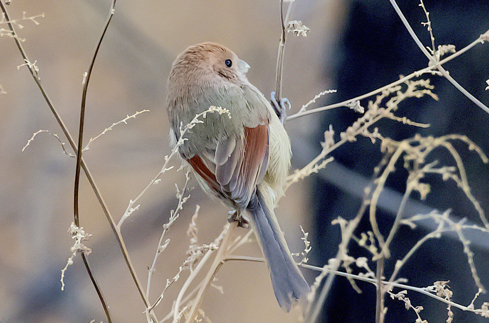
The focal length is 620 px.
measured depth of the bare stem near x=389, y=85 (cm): 24.2
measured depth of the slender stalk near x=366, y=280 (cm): 22.7
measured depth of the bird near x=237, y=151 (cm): 27.4
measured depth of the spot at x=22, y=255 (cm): 39.1
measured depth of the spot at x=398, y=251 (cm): 39.9
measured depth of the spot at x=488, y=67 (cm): 34.0
